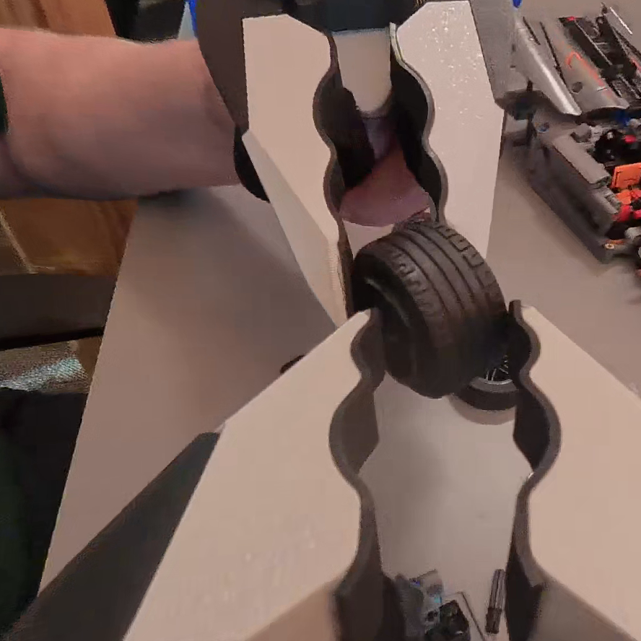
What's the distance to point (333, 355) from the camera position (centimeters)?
11.3
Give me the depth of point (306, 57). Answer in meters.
0.182
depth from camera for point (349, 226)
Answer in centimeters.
37.9
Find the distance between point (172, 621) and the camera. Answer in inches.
2.7
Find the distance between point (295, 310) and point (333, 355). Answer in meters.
0.226
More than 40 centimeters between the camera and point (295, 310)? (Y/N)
N
